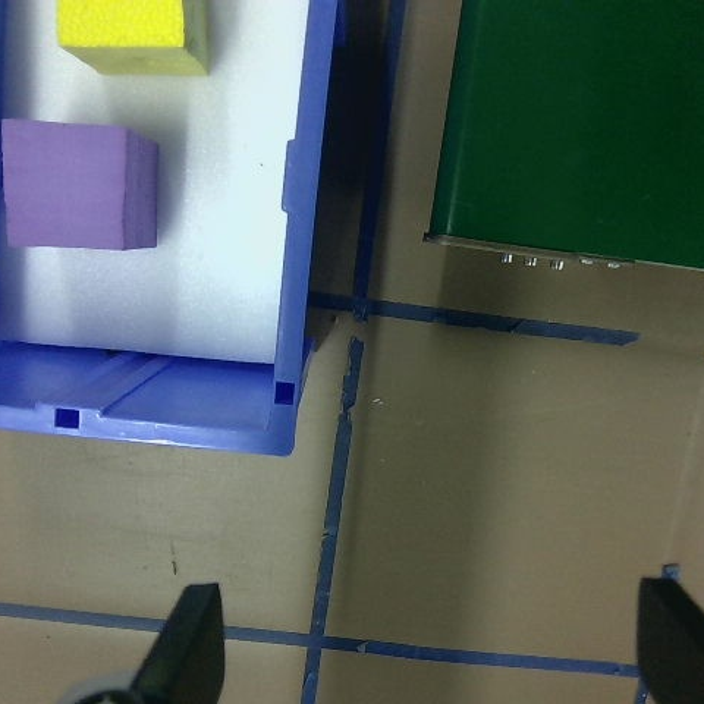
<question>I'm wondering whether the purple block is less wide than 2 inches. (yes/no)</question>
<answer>No</answer>
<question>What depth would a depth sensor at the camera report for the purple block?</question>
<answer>12.9 inches</answer>
